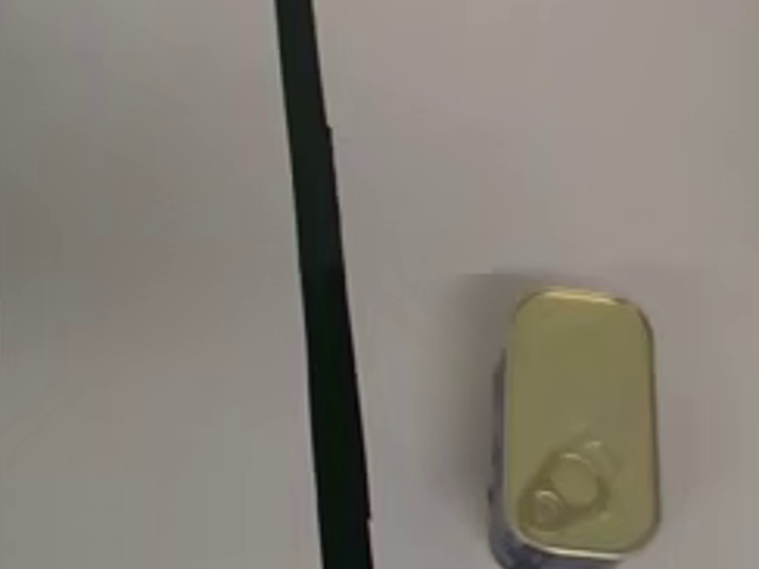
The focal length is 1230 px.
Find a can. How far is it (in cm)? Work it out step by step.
Location: (577, 371)
Edge pixels: (496, 436), (654, 436)
Size in the image = 654 − 496 = 158 px
Actual size ≈ 5.8 cm
Distance = focal length × actual size / size in the image = 1230 × 5.8 / 158 = 45.2 cm
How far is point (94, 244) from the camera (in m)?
0.499
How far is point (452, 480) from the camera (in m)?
0.468
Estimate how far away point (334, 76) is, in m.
0.571
